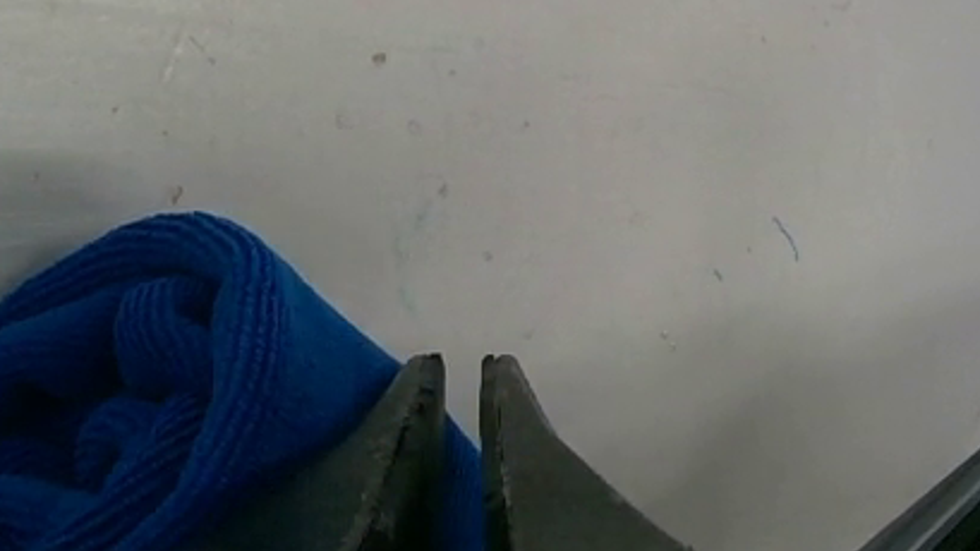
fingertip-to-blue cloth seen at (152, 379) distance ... 48 mm
